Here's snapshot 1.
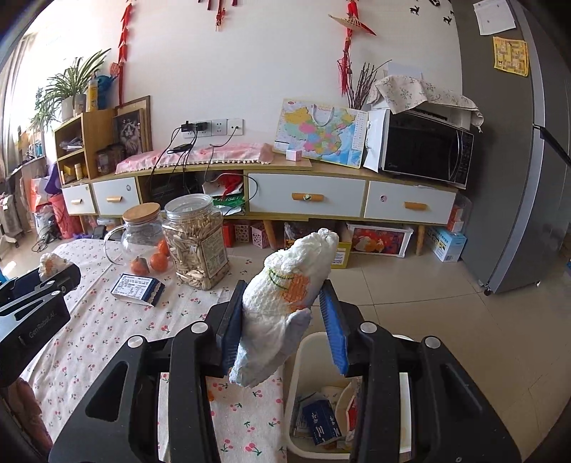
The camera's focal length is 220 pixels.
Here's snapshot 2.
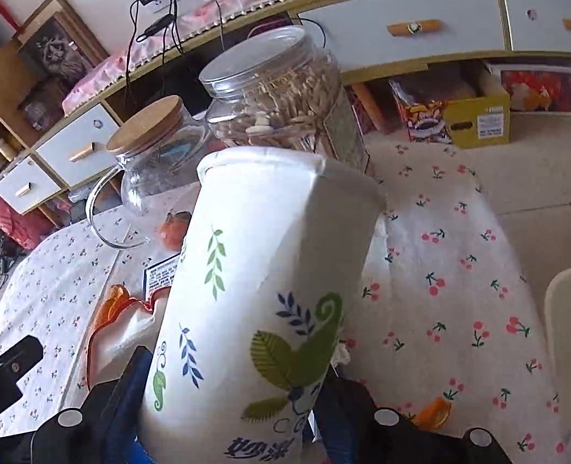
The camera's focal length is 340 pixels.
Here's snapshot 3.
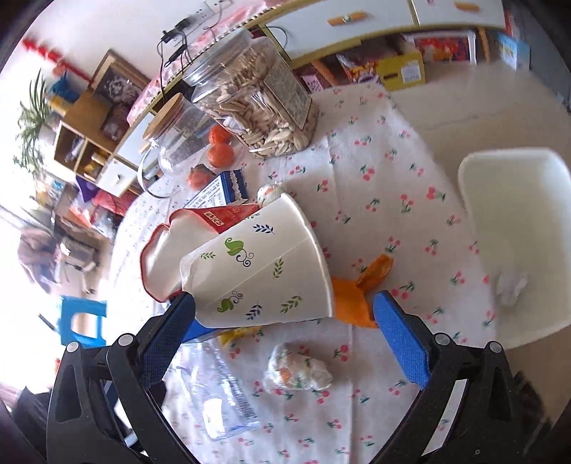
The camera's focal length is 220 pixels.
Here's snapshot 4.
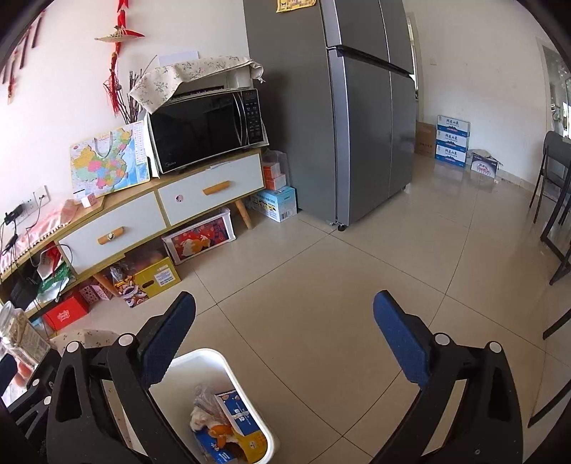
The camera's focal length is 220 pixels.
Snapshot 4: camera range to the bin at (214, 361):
312 millimeters.
